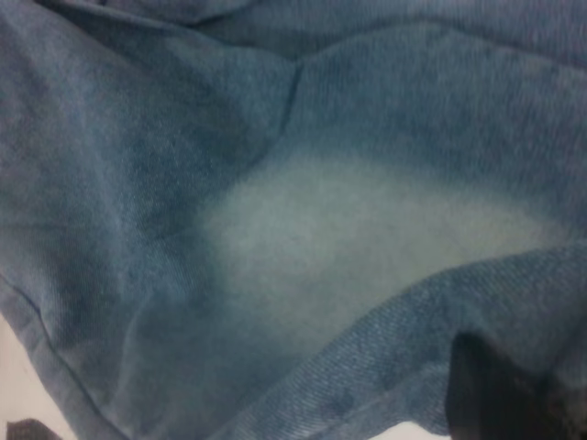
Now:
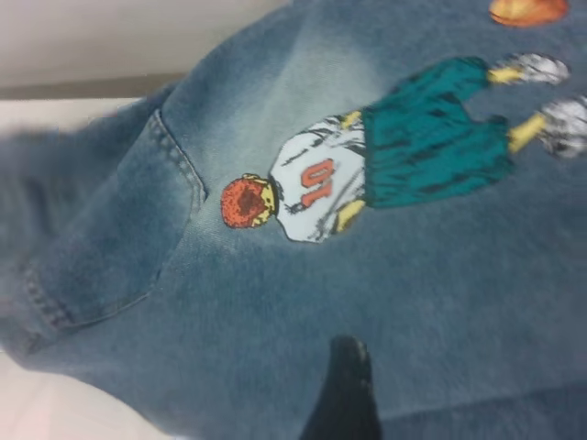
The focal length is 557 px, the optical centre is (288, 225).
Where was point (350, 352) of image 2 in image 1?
on the gripper
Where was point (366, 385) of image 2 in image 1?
on the gripper
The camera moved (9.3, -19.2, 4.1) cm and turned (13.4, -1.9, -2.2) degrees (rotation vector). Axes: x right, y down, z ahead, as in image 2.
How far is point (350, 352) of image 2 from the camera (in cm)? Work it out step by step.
Same point in image 1: it moves with the camera, so can't triangulate
Depth ≈ 11.4 cm
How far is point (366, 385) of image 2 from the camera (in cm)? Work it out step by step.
Same point in image 1: it moves with the camera, so can't triangulate
Depth ≈ 10.1 cm
